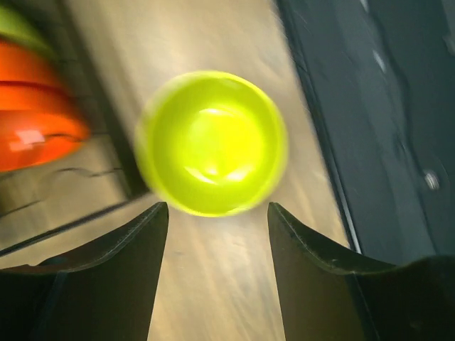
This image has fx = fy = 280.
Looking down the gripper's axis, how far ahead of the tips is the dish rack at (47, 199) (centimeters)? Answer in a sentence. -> The remaining forward travel before the fingers are even with the dish rack at (47, 199) is 8.2 cm.
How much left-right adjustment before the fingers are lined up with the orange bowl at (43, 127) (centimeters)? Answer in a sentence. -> The horizontal offset in the image from the tool tip to the orange bowl at (43, 127) is 15.6 cm left.
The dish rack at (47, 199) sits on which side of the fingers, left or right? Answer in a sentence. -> With the gripper as reference, the dish rack at (47, 199) sits to the left.
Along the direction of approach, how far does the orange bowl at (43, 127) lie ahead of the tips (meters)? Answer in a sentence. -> The axial distance from the jaws to the orange bowl at (43, 127) is 0.105 m.
